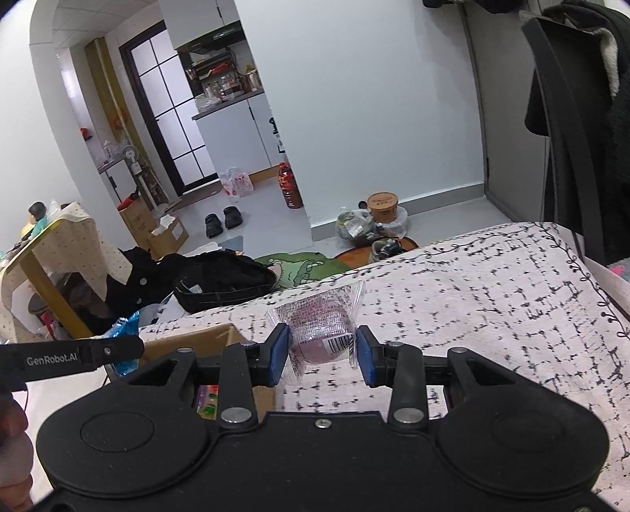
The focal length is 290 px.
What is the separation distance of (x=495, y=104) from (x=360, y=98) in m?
0.60

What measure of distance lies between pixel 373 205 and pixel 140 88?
9.203 ft

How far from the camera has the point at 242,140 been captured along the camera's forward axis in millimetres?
2258

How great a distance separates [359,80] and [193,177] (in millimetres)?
2432

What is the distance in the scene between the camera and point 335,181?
132.7 cm

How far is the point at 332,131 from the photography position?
1189 millimetres

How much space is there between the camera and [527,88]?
72.0 cm

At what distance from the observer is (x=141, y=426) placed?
0.04 m

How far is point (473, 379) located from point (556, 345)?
259 millimetres

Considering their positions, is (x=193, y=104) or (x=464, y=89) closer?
(x=464, y=89)

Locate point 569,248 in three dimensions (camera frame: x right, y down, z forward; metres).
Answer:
(0.315, -0.014, 0.279)

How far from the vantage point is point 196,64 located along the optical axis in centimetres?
213.5

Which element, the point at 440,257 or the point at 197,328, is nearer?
the point at 440,257

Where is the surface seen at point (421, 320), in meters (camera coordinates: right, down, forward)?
(0.112, 0.071, 0.323)

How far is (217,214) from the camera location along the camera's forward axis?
214.5 centimetres

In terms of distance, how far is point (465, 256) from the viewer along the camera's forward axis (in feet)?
1.22

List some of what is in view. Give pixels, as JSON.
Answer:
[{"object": "clear-wrapped snack", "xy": [321, 335]}]

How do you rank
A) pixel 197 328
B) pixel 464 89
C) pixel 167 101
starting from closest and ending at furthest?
pixel 197 328 < pixel 464 89 < pixel 167 101
